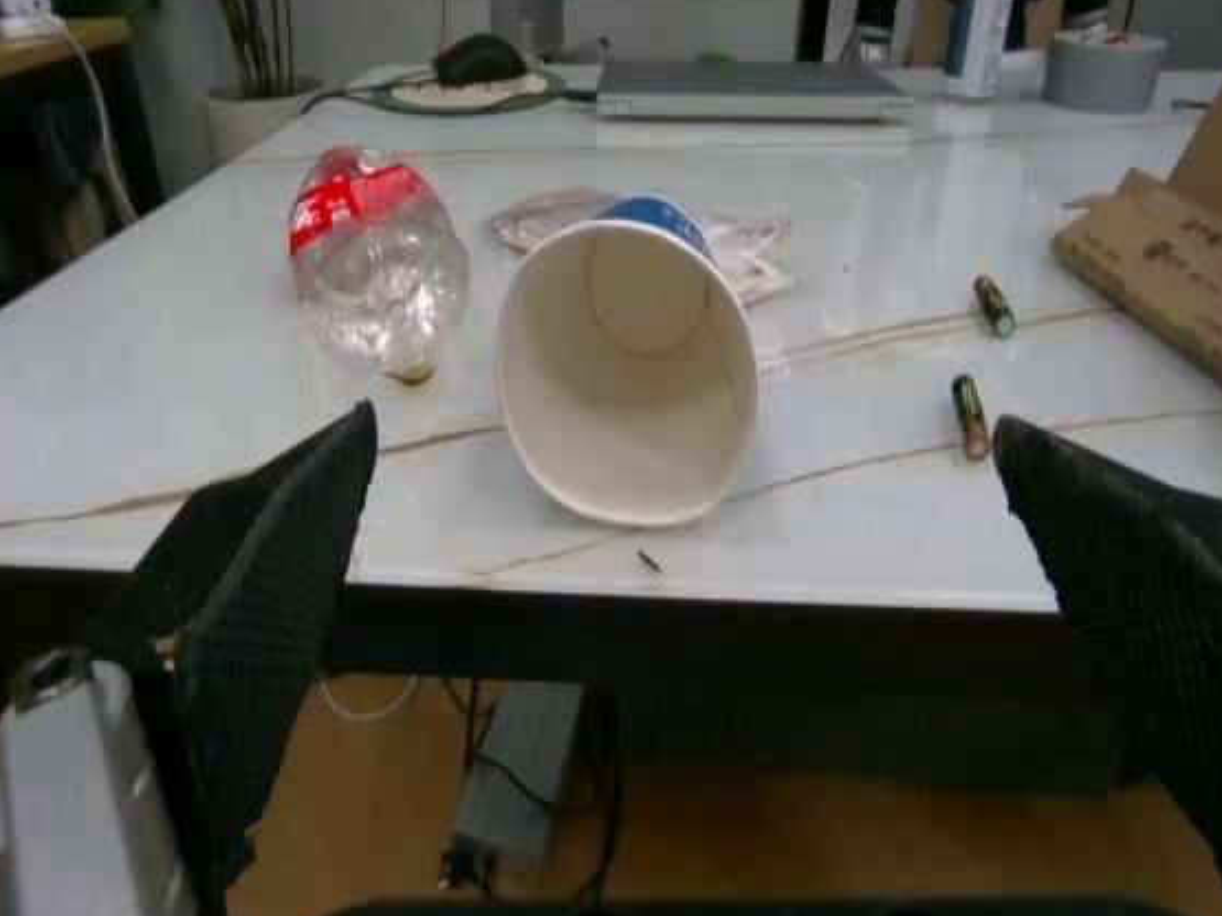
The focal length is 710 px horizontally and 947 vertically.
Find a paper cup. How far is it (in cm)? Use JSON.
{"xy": [637, 448], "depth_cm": 28.7}
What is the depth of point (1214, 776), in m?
0.087
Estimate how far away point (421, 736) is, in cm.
118.7
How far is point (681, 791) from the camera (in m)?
1.116
